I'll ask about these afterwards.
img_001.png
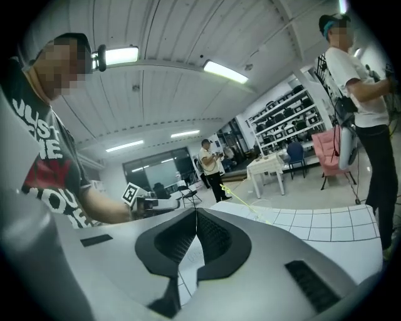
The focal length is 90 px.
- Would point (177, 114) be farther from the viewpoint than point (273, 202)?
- Yes.
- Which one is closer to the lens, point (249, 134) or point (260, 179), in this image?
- Point (260, 179).
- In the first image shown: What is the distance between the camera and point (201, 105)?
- 2.77 m.
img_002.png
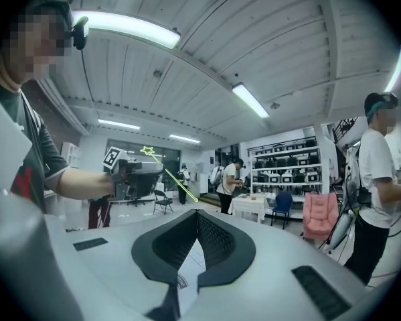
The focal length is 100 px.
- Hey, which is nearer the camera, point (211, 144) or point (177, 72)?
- Point (177, 72).
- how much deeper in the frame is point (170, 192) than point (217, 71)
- 3.45 m.
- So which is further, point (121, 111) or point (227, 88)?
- Point (121, 111).
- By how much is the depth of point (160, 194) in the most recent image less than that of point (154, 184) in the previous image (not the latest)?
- 1.24 m.
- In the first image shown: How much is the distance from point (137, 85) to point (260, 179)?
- 4.02 m.
